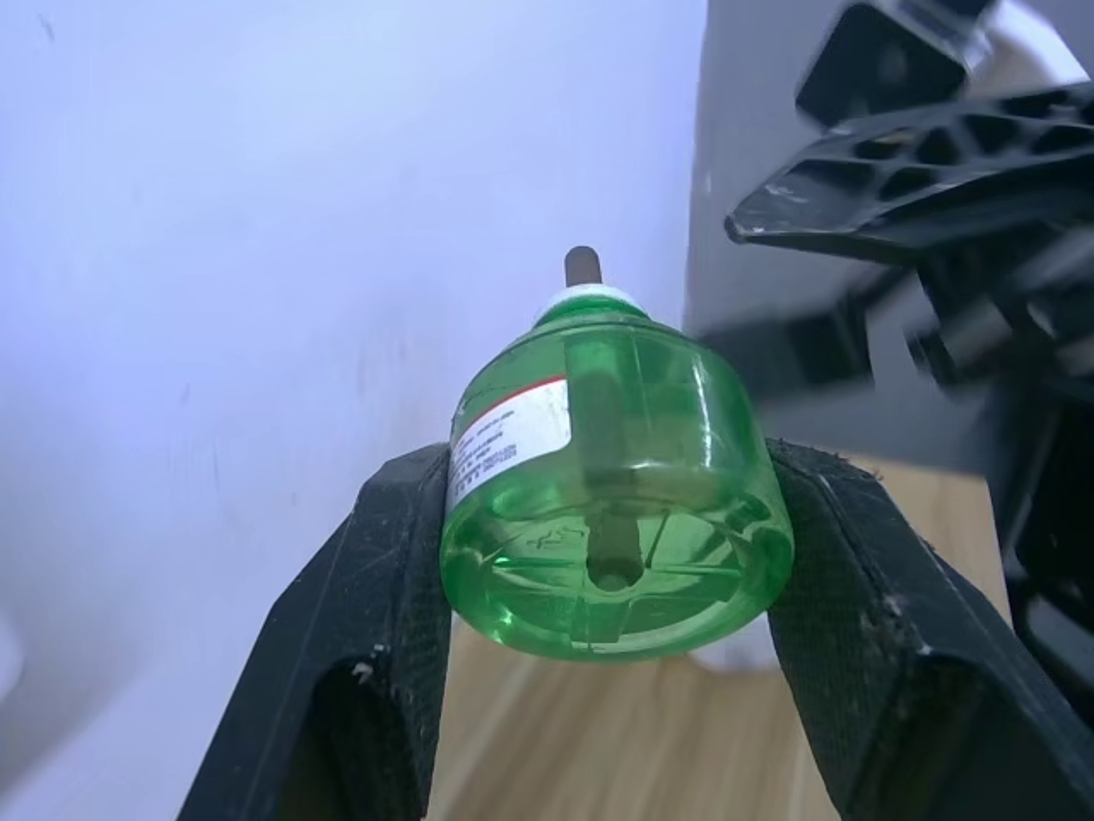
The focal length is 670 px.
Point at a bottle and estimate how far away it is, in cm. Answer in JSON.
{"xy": [599, 496], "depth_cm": 7.1}
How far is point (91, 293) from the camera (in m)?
0.177
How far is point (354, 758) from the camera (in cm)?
6.2
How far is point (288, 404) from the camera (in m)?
0.244
